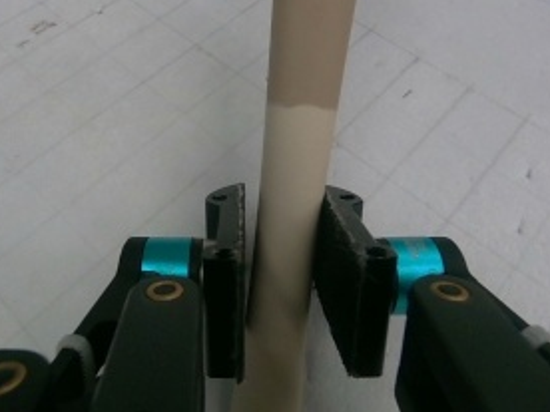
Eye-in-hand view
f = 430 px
<question>From where this photo was taken, how far away is point [517, 128], in inches?</question>
<answer>5.5 inches</answer>
<question>Is point [507, 28] farther from the camera than the wooden handle seen at [291, 215], or is it the other way around?</question>
<answer>Point [507, 28]</answer>
<question>Tell me the distance between point [521, 144] and the wooden handle seen at [291, 215]. Answer in inches.</question>
<answer>3.5 inches</answer>
<question>Which one's further back, point [525, 237] or point [331, 307]?</question>
<answer>Point [525, 237]</answer>
<question>I'm trying to tell which is farther from the camera, point [385, 116] or point [172, 211].</question>
<answer>Point [385, 116]</answer>
<question>what is distance between point [172, 211] and point [517, 128]
Answer in inches.</question>
<answer>4.2 inches</answer>
